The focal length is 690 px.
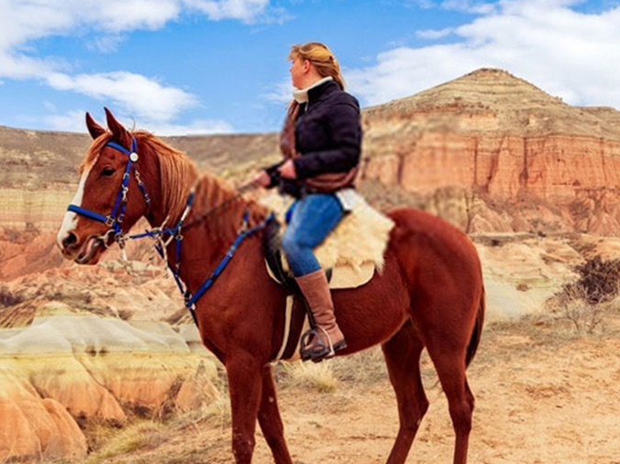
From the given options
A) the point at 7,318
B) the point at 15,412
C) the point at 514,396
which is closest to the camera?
the point at 514,396

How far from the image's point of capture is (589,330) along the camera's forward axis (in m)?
12.4

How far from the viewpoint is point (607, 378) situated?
983cm

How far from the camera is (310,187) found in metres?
4.32

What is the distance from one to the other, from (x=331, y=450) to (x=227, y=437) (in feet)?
4.97

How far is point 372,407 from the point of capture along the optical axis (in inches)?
350

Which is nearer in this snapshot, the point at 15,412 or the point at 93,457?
the point at 93,457

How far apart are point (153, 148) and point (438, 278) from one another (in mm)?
2294

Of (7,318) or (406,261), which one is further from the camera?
(7,318)

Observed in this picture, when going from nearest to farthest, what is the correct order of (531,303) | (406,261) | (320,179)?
(320,179) → (406,261) → (531,303)

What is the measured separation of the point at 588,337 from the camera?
11.9 meters

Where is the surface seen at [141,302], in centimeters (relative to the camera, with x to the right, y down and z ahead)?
(-1440, 603, 5937)

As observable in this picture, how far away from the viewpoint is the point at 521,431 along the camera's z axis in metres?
7.67

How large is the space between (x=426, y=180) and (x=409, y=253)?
960mm

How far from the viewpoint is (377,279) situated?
497cm

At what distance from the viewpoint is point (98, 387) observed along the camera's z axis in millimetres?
37202

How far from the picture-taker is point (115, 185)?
4712 millimetres

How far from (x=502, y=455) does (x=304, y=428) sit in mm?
2320

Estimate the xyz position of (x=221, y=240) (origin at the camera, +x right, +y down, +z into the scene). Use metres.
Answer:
(-0.61, 0.06, 4.81)

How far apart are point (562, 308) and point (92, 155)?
588 inches

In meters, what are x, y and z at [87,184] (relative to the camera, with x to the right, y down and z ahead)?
(-1.48, -0.32, 4.62)

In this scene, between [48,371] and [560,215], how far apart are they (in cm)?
5963
